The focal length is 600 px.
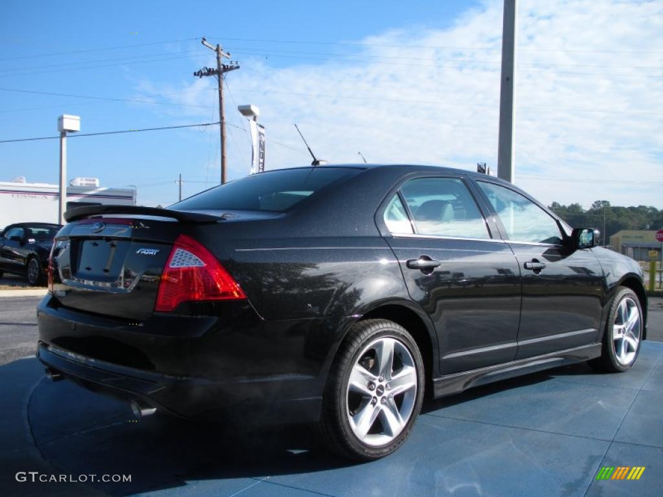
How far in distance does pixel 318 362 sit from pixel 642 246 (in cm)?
5703

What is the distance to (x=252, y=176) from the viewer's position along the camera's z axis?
161 inches

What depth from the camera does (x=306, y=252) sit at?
9.37ft

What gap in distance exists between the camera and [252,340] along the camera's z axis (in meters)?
2.61

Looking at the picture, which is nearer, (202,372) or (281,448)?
(202,372)

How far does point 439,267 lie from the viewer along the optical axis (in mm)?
3396

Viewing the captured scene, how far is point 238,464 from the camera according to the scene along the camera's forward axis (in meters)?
3.05

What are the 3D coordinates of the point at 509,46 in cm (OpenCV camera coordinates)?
(269, -305, 909)

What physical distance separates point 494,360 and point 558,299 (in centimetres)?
81

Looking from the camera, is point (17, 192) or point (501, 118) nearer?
point (501, 118)

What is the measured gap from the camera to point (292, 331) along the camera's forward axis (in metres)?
2.71

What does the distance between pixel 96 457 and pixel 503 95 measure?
792 centimetres

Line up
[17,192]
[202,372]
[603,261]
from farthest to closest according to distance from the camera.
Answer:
[17,192] → [603,261] → [202,372]

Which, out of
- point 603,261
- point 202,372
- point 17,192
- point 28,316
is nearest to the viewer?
point 202,372

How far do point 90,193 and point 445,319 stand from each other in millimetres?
27590

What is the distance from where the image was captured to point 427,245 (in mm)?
3426

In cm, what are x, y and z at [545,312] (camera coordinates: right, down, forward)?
(146, 44, 411)

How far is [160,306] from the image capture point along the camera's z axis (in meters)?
2.60

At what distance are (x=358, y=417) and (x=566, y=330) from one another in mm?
2061

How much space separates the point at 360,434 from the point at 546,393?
80.0 inches

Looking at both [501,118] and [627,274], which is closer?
[627,274]

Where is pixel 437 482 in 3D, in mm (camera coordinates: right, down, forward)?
(495, 1095, 2824)

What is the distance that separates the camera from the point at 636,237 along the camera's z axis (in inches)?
2293
